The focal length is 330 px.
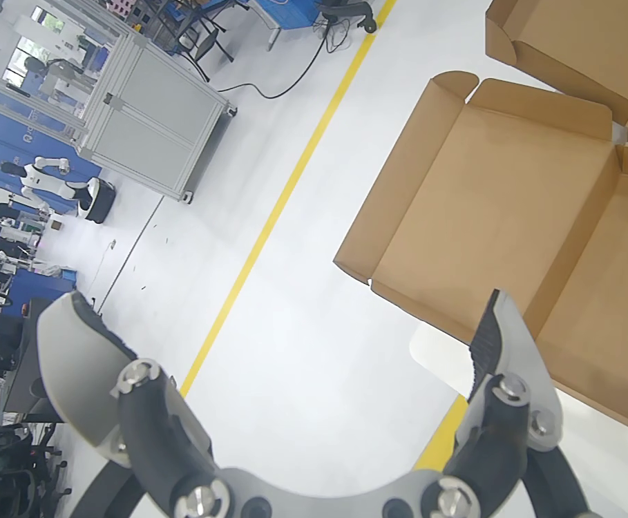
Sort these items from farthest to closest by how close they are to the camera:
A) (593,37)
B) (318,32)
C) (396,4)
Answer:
(318,32), (396,4), (593,37)

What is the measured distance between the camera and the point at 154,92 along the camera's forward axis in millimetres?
2423

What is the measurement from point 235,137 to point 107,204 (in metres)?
2.456

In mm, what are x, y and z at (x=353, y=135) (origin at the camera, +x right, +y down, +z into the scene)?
(207, -647, 1765)

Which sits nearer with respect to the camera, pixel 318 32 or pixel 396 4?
pixel 396 4

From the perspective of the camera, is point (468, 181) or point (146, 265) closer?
point (468, 181)

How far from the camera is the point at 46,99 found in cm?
216.6

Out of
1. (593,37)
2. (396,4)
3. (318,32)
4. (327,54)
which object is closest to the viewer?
(593,37)

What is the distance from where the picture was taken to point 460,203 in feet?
1.506

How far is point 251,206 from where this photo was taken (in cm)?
220.5

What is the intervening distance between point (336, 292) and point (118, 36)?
2268 mm

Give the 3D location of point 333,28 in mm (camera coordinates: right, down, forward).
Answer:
(127, -1512, 2210)

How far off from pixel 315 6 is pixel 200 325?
2182mm

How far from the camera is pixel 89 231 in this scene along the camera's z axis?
4582mm

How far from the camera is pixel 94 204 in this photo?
4071mm

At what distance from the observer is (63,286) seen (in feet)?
12.397

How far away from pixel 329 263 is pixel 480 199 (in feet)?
3.818

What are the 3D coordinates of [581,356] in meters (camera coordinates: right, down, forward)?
(0.344, 0.124, 0.392)

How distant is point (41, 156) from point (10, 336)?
2.911m

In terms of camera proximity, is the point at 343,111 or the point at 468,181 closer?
the point at 468,181

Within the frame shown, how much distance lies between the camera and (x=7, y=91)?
1.937m

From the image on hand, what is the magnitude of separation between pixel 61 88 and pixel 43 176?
95.79 inches

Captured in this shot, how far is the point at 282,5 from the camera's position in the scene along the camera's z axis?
2.315m
